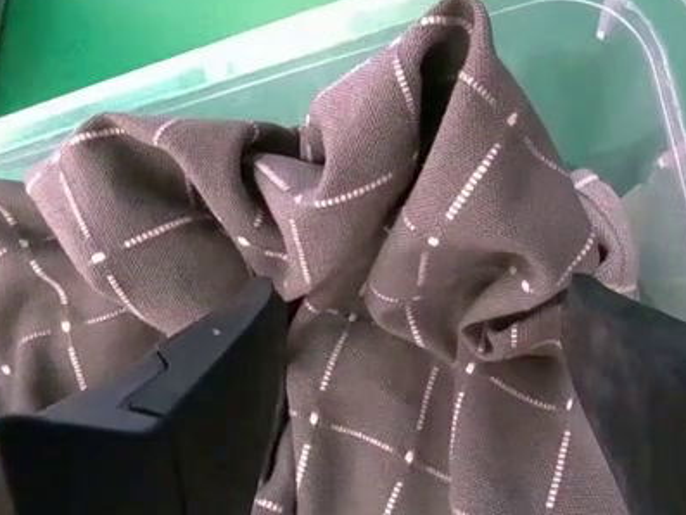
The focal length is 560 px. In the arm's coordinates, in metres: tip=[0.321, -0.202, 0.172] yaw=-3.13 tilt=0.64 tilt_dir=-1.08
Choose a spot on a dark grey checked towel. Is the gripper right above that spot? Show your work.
Dark grey checked towel: at (382, 222)
Spot straight below the gripper: (460, 312)
Gap right in the image: about -0.015 m
Gap up in the image: about 0.022 m
Image right, in the arm's axes = (cos(yaw), sin(yaw)) = (cos(-3.13), sin(-3.13)) = (-1.000, -0.012)
Image up, in the arm's axes = (-sin(yaw), cos(yaw)) = (0.012, -1.000)
Move = gap right * image right + gap up * image up = -0.015 * (-1.000, -0.012) + 0.022 * (0.012, -1.000) = (0.015, -0.022) m
Target = tip + move = (0.321, -0.202) + (0.015, -0.022) = (0.336, -0.224) m
Distance to move = sqrt(0.015^2 + (-0.022)^2) = 0.027 m
Lined up (within 0.02 m)? 0.027 >= 0.02, so no
